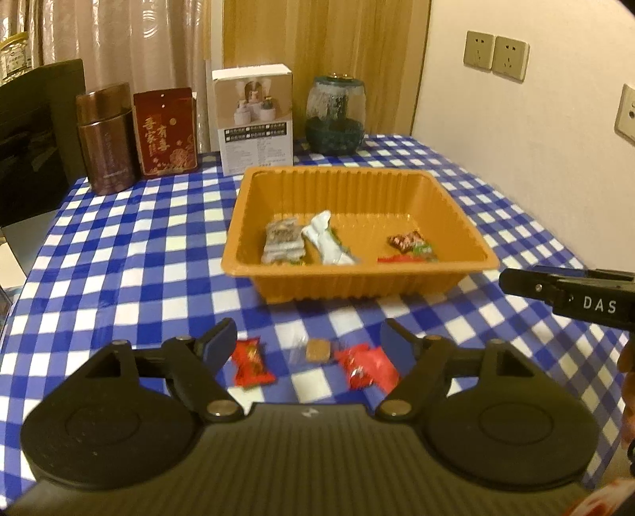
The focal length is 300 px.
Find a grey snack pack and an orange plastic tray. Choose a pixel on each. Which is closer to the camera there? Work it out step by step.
Grey snack pack: at (283, 240), depth ≈ 32.6 cm
Orange plastic tray: at (357, 190), depth ≈ 41.4 cm
Compare the depths: 32.6 < 41.4
Closer to the camera: grey snack pack
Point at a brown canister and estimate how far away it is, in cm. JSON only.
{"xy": [105, 139], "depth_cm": 39.0}
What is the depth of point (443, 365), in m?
0.077
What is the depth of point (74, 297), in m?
0.264
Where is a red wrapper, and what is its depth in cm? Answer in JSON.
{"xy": [366, 366], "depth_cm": 22.6}
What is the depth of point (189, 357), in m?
0.082
